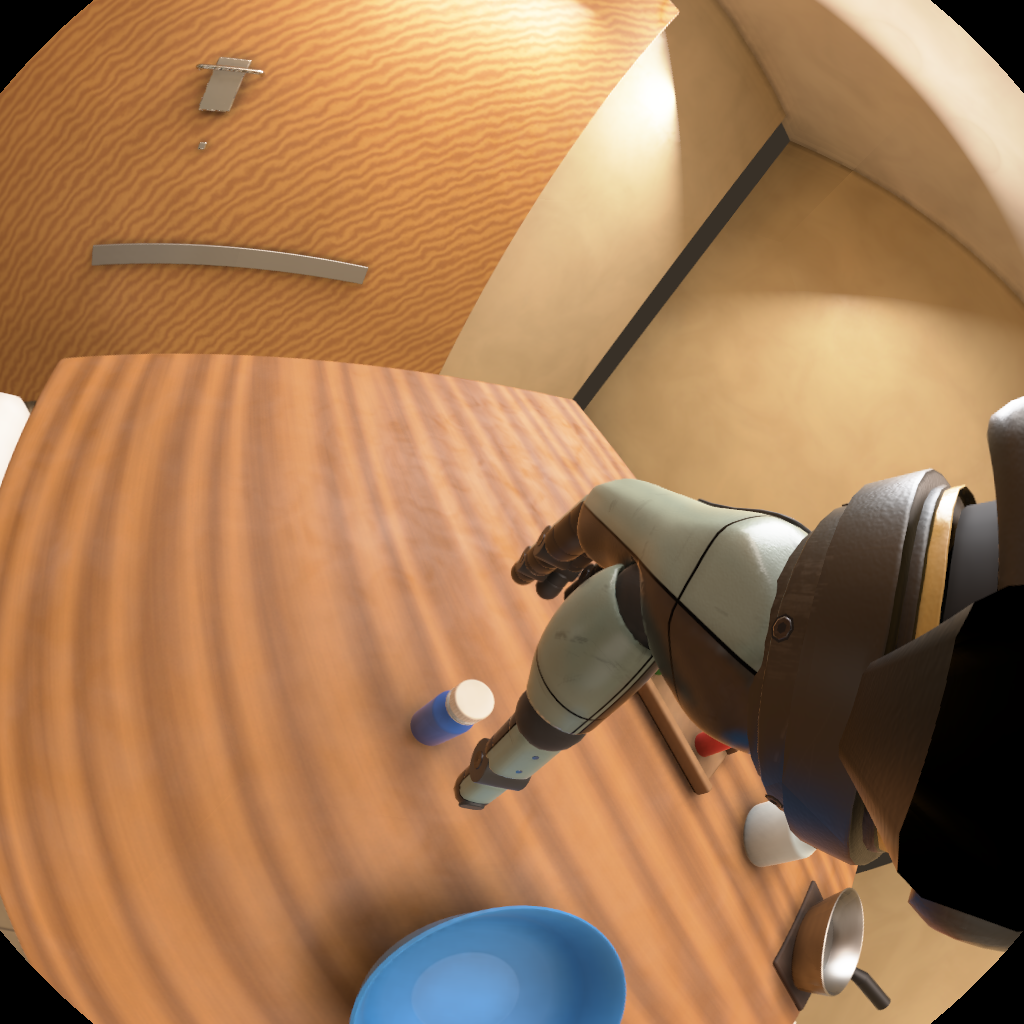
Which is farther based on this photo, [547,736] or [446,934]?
[446,934]

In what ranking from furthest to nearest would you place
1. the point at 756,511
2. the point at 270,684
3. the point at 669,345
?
the point at 669,345, the point at 270,684, the point at 756,511

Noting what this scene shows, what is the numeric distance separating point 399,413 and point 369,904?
439mm

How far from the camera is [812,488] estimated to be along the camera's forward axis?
1.646 m

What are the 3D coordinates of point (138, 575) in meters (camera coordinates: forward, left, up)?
(0.176, 0.243, -0.041)

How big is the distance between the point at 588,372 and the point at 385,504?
2.274 m

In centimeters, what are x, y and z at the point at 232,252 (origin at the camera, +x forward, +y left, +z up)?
(84.5, 87.8, 81.5)

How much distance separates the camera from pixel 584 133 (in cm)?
105.8

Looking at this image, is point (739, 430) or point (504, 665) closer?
point (504, 665)

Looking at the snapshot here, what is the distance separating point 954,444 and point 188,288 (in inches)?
124.75

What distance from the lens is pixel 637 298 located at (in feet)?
6.493

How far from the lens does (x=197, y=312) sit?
0.934m

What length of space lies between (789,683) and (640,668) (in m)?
0.046

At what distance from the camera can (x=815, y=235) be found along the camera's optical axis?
1.368 metres

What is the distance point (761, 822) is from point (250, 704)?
446 mm

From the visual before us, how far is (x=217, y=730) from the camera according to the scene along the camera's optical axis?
15.6 centimetres

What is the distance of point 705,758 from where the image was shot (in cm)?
30.3

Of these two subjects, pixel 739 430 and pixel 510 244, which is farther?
pixel 739 430

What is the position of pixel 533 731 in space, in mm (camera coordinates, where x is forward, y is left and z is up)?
(98, -6, -60)

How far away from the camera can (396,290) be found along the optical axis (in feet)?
4.245

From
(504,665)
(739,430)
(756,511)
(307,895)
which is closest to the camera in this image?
(756,511)

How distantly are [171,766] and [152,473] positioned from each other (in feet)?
0.705

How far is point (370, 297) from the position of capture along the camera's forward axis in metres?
1.266
